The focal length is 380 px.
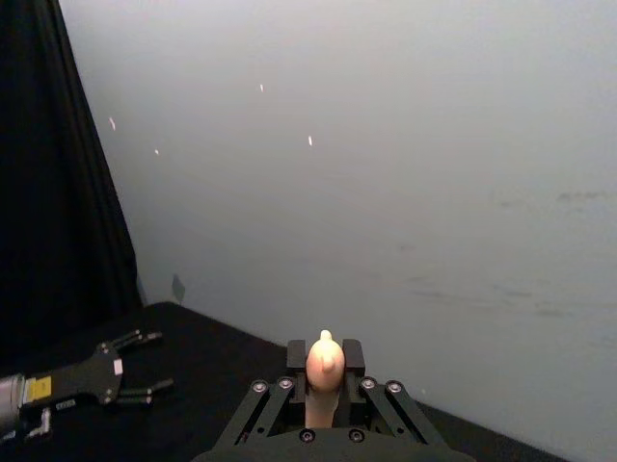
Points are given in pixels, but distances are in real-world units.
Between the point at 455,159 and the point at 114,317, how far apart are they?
965 mm

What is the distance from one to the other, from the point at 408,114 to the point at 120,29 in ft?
2.198

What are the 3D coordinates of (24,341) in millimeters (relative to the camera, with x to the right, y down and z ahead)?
(-674, 263, 899)

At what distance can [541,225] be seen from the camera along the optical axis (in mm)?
362

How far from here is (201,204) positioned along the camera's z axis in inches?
29.48

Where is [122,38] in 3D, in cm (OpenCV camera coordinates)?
(-37.5, -39.7, 77.0)

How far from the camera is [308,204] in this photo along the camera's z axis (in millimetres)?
557

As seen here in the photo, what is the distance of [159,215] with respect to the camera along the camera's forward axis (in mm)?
877

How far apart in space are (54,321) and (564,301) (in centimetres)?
106.7

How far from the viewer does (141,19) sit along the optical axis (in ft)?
2.336

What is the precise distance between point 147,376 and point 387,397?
643mm

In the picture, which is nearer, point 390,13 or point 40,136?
point 390,13

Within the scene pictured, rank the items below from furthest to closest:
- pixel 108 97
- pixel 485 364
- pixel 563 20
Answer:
pixel 108 97 > pixel 485 364 > pixel 563 20

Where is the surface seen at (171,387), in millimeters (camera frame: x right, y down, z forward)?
(-157, 182, 439)

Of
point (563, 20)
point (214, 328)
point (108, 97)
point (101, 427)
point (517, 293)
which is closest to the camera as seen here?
point (563, 20)

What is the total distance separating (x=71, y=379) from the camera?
42.0cm

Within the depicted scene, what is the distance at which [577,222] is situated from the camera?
0.341m

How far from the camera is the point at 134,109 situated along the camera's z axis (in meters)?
0.817

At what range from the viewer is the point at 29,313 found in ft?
2.965

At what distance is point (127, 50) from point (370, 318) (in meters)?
0.714

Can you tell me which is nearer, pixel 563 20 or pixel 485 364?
pixel 563 20

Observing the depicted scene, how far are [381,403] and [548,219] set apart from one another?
0.315m

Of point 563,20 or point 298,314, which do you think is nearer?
point 563,20
